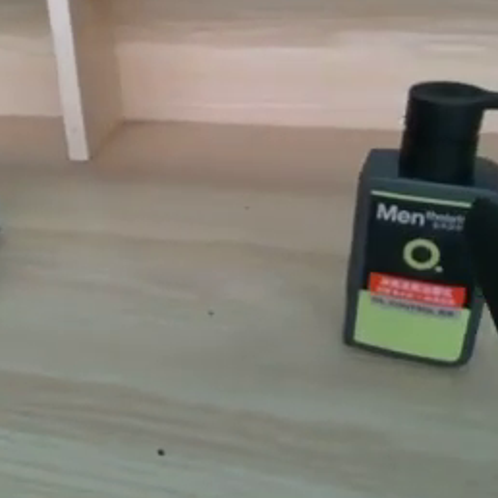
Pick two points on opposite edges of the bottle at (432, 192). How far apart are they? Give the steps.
Physical size ≈ 13.7 cm
Endpoints: (398, 356), (455, 84)
Size in the image = √((455 - 398)² + (356 - 84)²) = 278 px
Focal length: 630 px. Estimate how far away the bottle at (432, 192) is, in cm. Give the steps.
Depth = focal length × physical size / size in the image = 630 × 13.7 / 278 = 31.0 cm
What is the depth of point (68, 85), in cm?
53.1
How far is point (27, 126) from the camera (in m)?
0.638
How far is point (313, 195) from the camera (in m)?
0.481
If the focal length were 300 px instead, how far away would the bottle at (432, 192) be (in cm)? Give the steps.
Depth = focal length × physical size / size in the image = 300 × 13.7 / 278 = 14.8 cm
